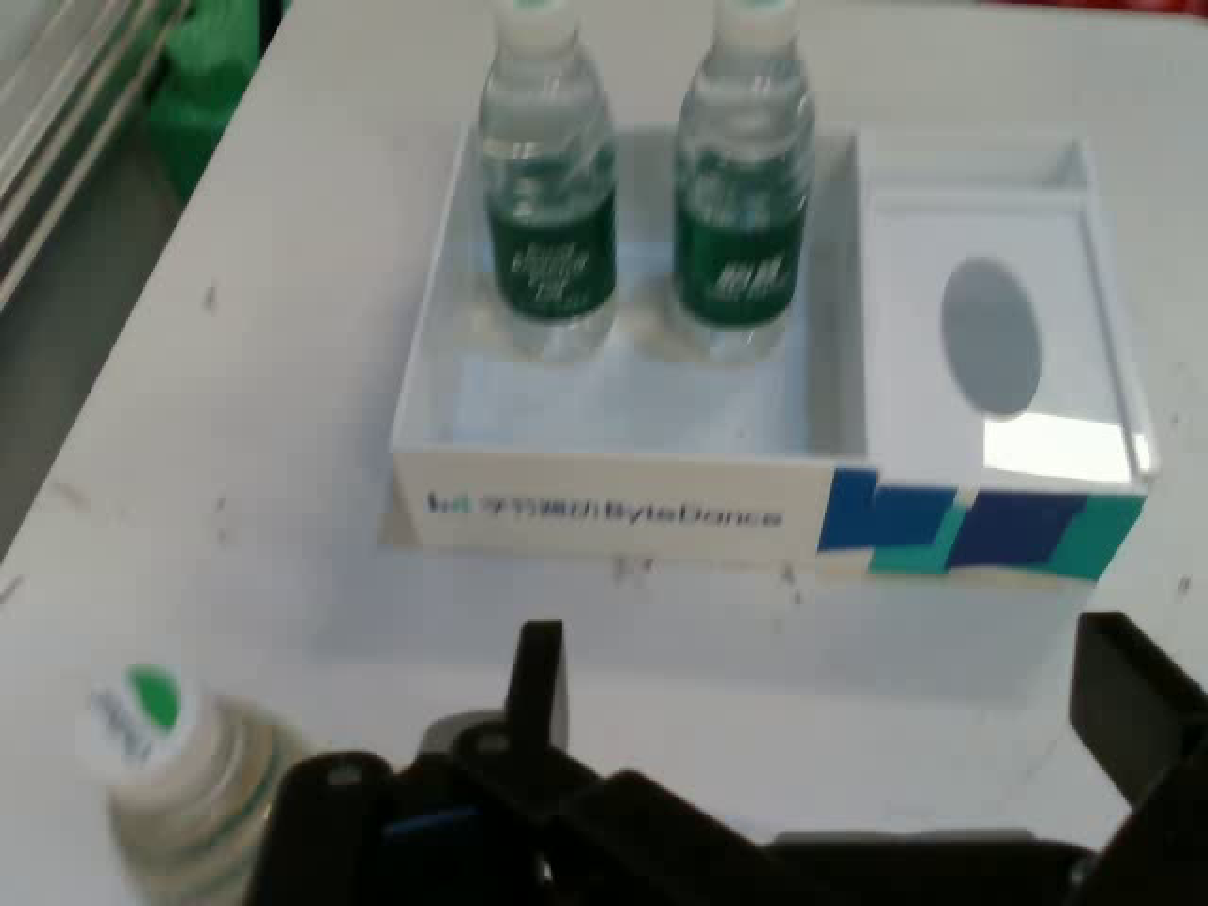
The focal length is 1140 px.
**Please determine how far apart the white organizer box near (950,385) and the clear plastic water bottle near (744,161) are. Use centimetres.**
Approximately 12.5 centimeters.

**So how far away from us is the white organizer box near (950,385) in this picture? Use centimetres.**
About 47.0 centimeters from the camera.

